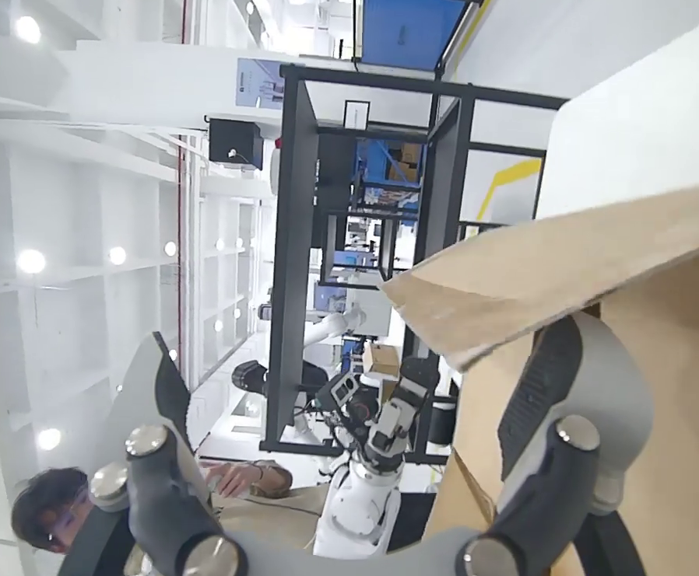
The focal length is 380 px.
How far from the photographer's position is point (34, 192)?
3.671m

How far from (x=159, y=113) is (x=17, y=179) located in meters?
1.459

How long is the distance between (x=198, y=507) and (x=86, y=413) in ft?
18.057

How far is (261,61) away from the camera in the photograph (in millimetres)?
3262

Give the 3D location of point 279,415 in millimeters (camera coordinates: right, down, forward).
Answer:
(-151, 279, 805)

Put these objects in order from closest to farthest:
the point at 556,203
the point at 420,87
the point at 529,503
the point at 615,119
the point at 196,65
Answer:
the point at 529,503, the point at 615,119, the point at 556,203, the point at 420,87, the point at 196,65

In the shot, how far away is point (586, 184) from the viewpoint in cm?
46.3

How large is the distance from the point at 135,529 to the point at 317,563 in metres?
0.034

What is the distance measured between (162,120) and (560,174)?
12.392ft

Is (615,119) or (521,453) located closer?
(521,453)

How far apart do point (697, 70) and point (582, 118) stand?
19.0 cm

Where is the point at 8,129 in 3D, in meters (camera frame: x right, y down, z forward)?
(-3.052, -1.407, 3.332)

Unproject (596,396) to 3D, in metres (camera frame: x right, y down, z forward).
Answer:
(0.050, 0.023, 0.073)

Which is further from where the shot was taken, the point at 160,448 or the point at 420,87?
the point at 420,87

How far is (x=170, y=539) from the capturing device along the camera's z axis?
2.41 inches

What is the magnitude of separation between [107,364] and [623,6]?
18.448 ft

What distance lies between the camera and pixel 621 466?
0.236 ft

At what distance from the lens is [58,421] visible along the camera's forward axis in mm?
4091

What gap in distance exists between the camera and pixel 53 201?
12.686 feet

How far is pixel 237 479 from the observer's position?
0.963 meters

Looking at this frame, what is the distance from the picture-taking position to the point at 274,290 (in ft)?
2.531

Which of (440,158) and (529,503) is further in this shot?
(440,158)

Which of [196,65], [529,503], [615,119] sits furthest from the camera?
[196,65]
